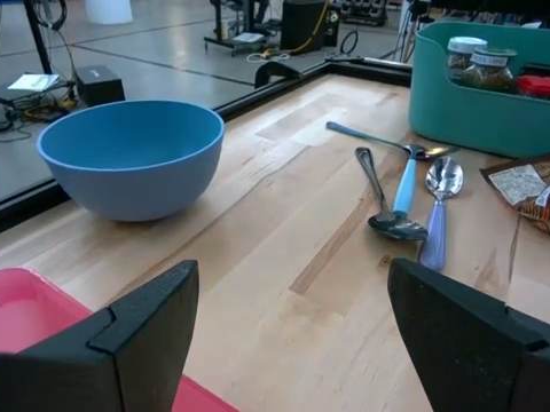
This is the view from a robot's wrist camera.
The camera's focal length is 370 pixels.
Cutting the print down the middle and keeping only the right piece, would you still have most of the brown spice packet located at column 532, row 181?
yes
To look directly at the green bin located at column 507, row 125, should a person sharing the camera's viewpoint turn right or left?
right
